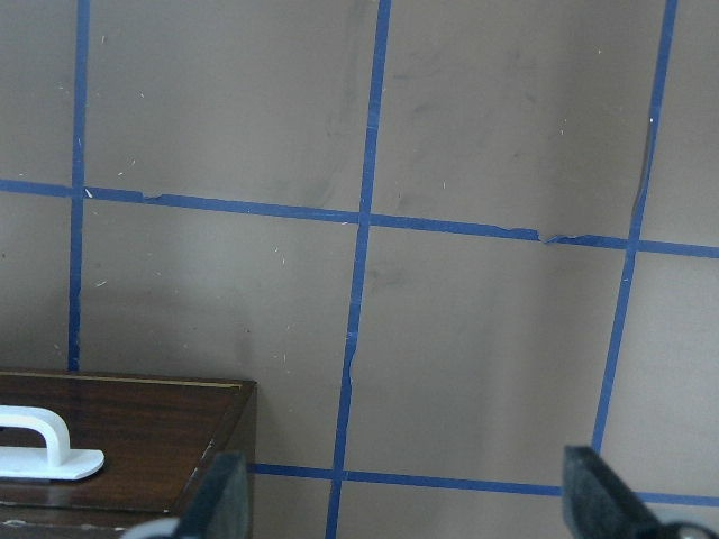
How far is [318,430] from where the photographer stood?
47.8 centimetres

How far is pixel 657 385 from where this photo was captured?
48.0cm

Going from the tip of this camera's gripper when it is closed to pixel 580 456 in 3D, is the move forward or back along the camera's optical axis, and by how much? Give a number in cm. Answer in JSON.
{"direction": "back", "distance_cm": 2.4}

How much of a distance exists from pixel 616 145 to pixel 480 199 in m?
0.124

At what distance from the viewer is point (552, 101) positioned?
438 millimetres

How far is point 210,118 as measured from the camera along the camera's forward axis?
1.422 feet

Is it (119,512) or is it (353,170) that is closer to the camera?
(119,512)

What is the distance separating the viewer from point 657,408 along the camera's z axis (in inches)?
19.04

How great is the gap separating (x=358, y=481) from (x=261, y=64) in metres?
0.379

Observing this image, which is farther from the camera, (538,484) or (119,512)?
(538,484)

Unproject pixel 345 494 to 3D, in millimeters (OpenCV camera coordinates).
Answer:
(-15, 209, 488)

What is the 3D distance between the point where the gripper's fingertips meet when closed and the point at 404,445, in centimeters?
33.9

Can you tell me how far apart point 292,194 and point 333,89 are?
3.68 inches

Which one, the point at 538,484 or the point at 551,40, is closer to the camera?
the point at 551,40

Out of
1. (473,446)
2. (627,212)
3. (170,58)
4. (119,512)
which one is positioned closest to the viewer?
(119,512)

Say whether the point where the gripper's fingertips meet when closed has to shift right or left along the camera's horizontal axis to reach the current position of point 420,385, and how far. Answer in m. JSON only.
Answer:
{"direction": "right", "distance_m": 0.042}

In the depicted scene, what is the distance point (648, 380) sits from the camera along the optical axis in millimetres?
479

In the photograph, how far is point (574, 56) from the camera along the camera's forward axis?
433 millimetres

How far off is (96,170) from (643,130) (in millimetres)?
465

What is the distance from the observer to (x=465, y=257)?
0.457 meters

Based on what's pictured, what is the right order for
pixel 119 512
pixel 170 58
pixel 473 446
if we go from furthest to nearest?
pixel 473 446 → pixel 170 58 → pixel 119 512

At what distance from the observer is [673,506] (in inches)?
19.69

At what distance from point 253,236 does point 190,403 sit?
146mm

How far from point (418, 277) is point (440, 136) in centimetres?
12.2

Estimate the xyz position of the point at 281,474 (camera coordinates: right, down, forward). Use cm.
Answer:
(-7.4, 18.8, 48.4)

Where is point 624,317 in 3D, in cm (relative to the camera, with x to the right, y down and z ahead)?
(23.7, 4.1, 46.9)

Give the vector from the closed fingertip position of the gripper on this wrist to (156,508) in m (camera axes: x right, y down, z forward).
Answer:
(-0.122, 0.069, 0.118)
